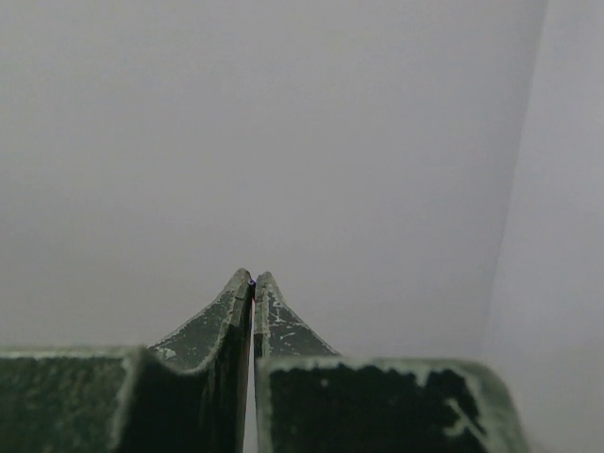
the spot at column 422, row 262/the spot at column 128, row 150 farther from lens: The spot at column 422, row 262
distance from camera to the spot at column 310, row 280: 764 millimetres
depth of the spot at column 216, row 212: 674 millimetres
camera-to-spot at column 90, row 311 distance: 659 millimetres
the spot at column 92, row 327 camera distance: 666 millimetres
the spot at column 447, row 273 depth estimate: 876 millimetres
